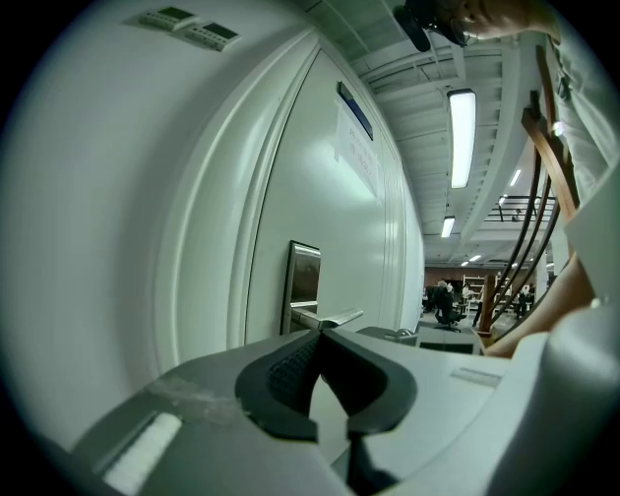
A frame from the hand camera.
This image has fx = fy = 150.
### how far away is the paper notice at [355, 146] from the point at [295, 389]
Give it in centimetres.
57.6

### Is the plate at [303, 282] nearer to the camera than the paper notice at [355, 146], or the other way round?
plate

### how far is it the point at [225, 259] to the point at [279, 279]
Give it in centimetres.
8.9

